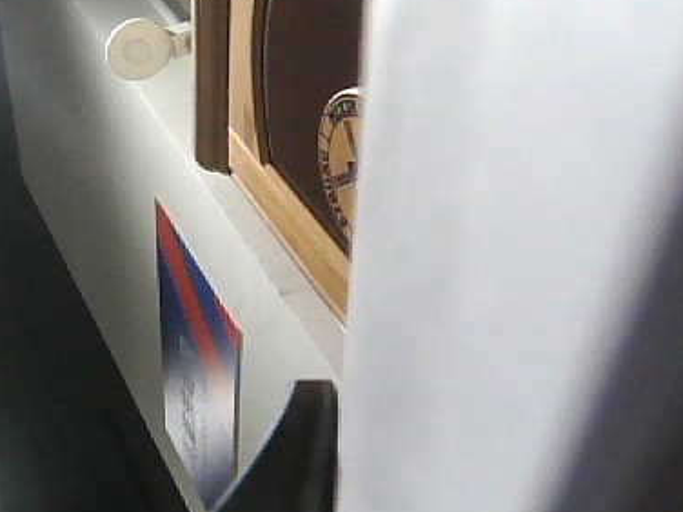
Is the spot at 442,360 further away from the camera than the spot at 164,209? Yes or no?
No
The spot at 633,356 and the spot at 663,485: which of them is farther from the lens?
spot at 663,485
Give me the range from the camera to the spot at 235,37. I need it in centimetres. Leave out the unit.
113.7
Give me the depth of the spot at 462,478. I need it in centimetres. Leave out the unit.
5.9
